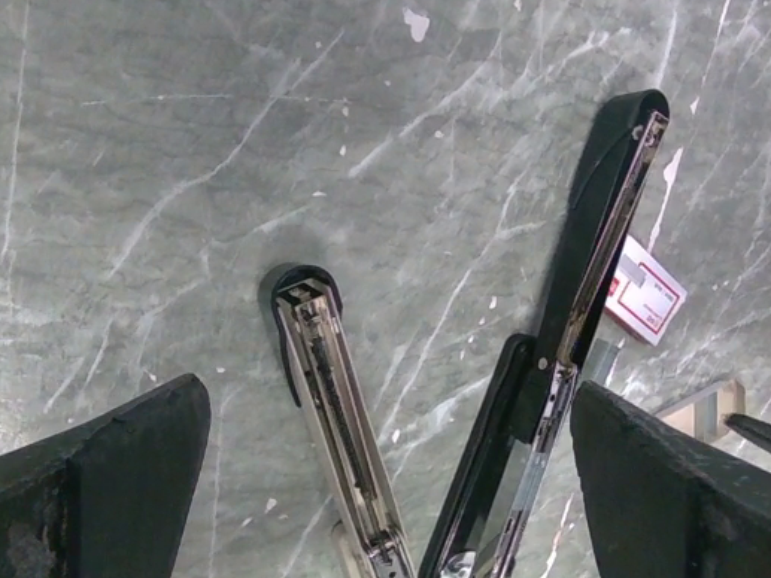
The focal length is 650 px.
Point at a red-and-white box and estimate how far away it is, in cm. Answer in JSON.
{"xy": [644, 291], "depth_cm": 36.4}
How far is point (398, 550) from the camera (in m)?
0.309
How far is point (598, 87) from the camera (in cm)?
32.5
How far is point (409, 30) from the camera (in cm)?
27.0
